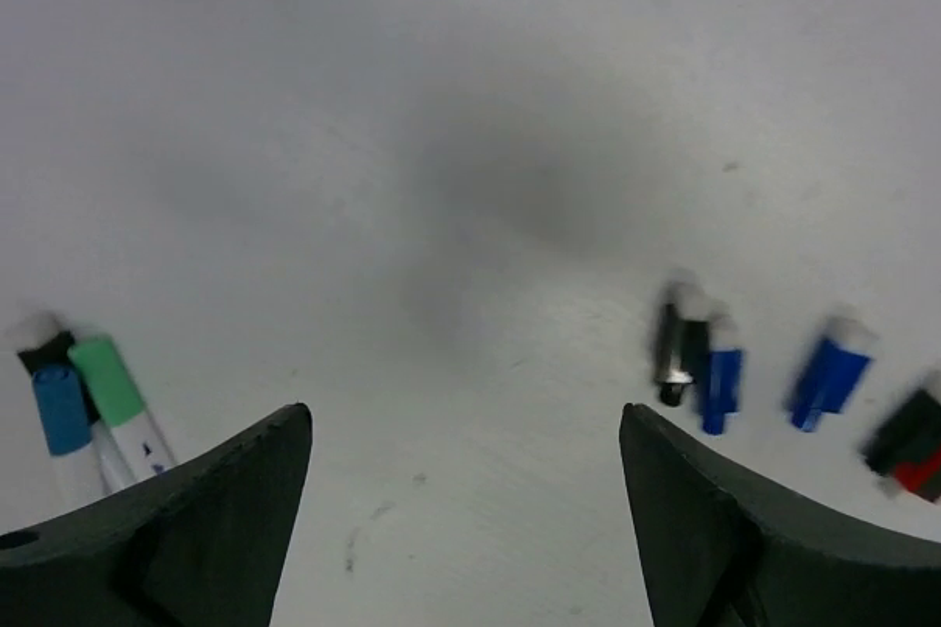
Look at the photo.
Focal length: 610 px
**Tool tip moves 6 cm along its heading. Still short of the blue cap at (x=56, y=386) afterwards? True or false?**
False.

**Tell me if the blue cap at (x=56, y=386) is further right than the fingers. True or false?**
False.

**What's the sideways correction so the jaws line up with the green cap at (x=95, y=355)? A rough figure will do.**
Close to 13 cm to the left.

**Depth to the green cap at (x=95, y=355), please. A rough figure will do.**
Approximately 20 cm.

